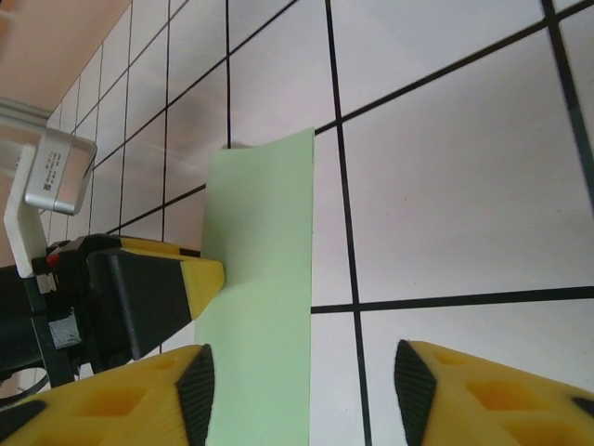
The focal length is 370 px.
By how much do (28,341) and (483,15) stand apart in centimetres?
26.4

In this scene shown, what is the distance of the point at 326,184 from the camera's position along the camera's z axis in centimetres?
20.3

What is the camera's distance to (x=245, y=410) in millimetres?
225

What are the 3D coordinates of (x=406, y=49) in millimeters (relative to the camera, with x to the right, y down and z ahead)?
(54, -87, 178)

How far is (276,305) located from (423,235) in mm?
99

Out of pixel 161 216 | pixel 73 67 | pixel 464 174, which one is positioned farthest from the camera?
pixel 73 67

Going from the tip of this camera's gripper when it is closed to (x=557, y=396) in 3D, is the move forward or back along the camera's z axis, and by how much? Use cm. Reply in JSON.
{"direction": "back", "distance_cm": 3.0}

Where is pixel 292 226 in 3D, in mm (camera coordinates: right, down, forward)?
(-2, 0, 216)

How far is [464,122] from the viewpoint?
6.07 inches

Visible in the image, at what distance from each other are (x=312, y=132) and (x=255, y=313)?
0.380 ft

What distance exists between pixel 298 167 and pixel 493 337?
0.14 metres

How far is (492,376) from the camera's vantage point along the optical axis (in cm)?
7.0

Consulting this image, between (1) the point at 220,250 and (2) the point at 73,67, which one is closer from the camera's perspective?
(1) the point at 220,250

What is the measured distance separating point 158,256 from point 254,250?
61mm

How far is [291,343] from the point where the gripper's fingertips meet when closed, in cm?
11.7

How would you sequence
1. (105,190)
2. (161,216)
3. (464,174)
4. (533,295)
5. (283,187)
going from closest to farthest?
(533,295)
(464,174)
(283,187)
(161,216)
(105,190)

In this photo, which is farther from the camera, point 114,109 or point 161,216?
point 114,109

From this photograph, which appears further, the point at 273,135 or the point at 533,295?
the point at 273,135

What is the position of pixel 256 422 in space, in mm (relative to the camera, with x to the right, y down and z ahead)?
(-24, 116, 217)

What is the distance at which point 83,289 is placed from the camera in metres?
0.20

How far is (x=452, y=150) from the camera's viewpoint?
0.16 m

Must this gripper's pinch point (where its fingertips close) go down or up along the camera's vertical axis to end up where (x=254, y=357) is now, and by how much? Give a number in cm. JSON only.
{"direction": "down", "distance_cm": 4.6}

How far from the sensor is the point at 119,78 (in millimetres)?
465

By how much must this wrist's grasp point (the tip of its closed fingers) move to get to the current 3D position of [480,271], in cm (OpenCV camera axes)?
(7.0, -1.7, 4.9)

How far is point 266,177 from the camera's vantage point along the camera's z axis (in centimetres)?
23.8

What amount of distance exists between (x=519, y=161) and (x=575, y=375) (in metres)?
0.08

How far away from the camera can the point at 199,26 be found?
33.0 cm
